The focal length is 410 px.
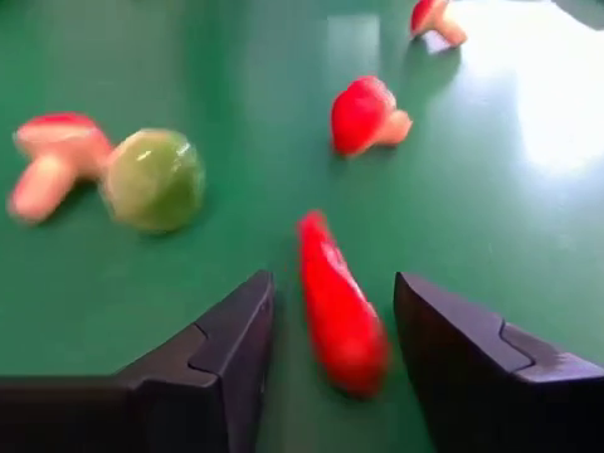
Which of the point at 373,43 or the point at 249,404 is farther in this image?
the point at 373,43

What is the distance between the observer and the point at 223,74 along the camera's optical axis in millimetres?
209

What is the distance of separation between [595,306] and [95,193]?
0.160m

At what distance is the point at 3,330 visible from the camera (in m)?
0.102

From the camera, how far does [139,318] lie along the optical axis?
0.349 feet

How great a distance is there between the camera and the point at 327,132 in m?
0.174

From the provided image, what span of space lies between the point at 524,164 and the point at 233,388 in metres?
0.149

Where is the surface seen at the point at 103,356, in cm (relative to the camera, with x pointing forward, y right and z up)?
(9.9, -4.8, -3.1)

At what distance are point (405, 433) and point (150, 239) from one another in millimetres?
88

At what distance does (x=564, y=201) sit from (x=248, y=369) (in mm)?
132

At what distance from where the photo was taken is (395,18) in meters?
0.282

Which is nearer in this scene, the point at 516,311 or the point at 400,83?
the point at 516,311

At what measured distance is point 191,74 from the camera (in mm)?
207

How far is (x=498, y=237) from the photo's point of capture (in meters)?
0.133

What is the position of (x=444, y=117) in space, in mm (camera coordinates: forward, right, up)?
(186, 65, 50)

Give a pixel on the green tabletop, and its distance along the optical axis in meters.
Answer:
(560,227), 0.138 meters

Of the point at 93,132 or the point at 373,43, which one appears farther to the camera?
the point at 373,43

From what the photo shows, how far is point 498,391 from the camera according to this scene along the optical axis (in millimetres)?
61
